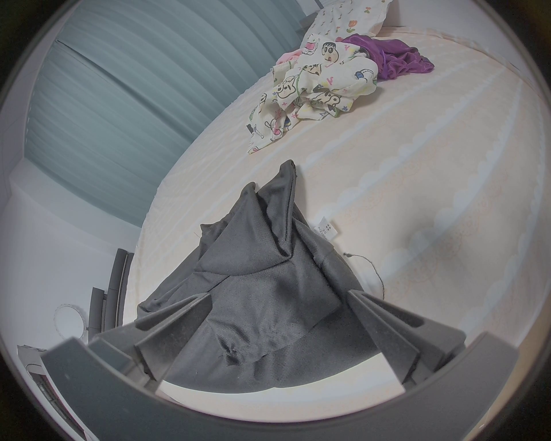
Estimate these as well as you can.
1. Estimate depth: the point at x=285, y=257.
Somewhere near 13.3 cm.
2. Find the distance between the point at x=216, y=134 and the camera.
Somewhere near 61.5 cm.
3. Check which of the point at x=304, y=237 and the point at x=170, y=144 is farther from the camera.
The point at x=170, y=144 is deeper.
